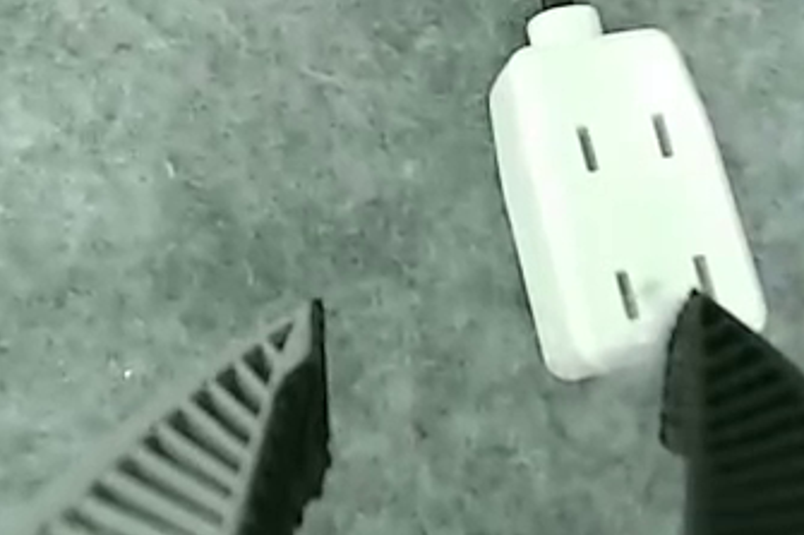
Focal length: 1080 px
**Question:** Do you know how wide the outlet socket is in cm? Round it. Tell me briefly.
**Answer:** Somewhere near 3 cm.

**Question:** If I'm looking through this camera, how far away is the outlet socket in cm? Round it. Answer in a sentence.
**Answer:** I'd say 16 cm.

**Question:** How long is the outlet socket, as best you can tell in cm? Round it. Tell me briefly.
**Answer:** 5 cm end to end.

